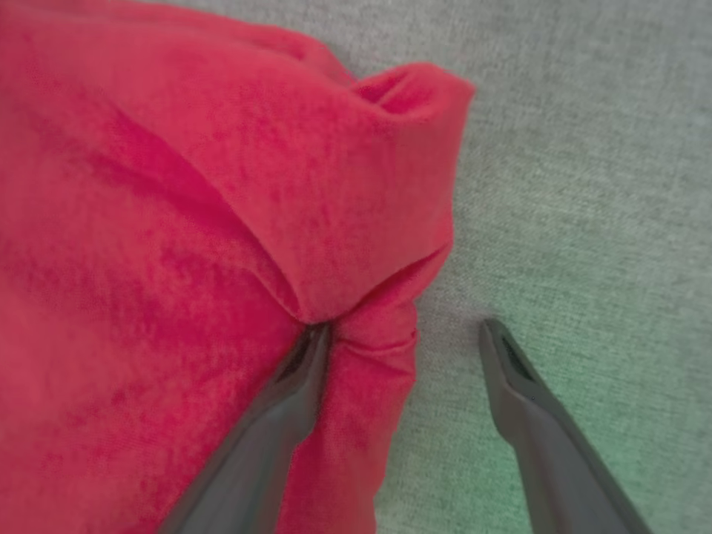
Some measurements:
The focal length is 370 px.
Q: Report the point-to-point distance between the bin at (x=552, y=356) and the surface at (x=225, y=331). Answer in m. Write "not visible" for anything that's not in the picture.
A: not visible
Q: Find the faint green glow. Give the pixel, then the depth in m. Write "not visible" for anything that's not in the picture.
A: (x=647, y=440), 0.09m
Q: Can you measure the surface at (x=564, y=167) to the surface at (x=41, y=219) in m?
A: 0.15m
